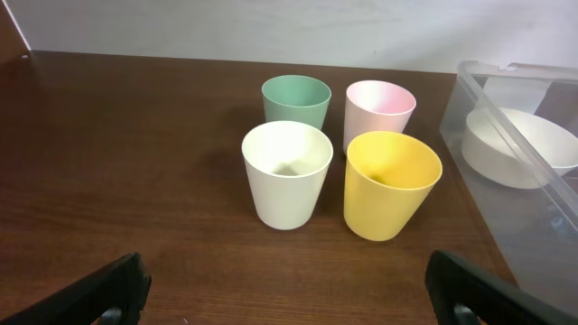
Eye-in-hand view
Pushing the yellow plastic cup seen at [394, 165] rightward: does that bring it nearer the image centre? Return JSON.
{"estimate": "no"}
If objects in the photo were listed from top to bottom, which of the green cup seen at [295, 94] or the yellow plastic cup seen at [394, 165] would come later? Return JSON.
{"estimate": "the yellow plastic cup"}
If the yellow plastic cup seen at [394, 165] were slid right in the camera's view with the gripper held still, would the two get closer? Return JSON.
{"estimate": "no"}
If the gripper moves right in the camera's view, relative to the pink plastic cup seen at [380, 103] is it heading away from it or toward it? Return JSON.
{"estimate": "toward it"}
